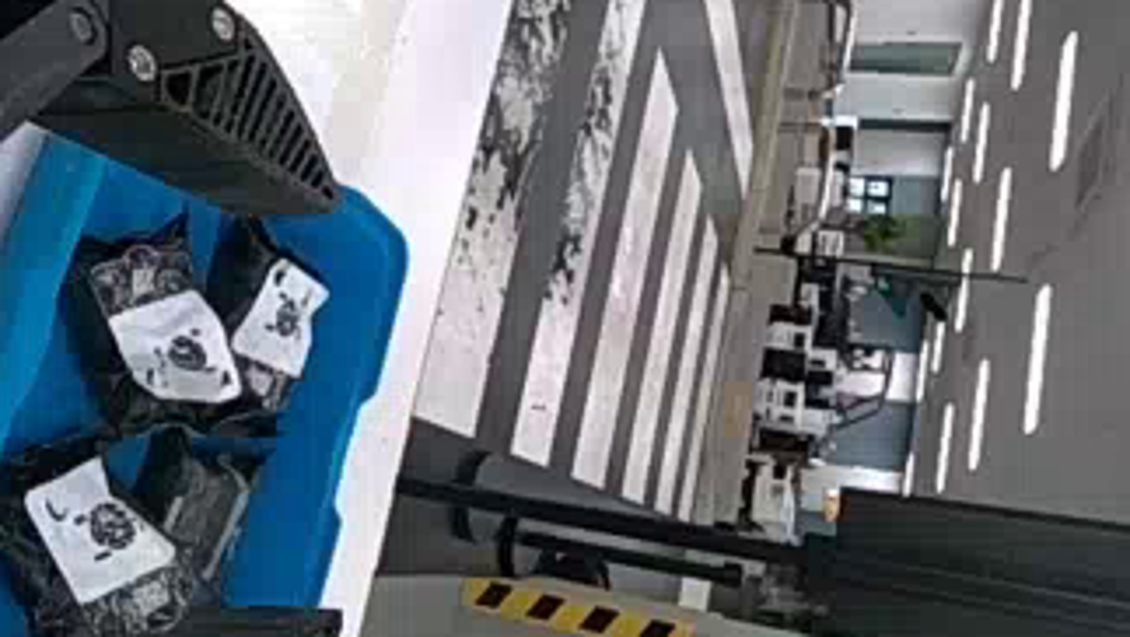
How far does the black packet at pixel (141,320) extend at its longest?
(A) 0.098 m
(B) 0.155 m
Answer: A
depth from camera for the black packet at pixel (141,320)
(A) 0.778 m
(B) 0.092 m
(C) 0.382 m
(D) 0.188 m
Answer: C
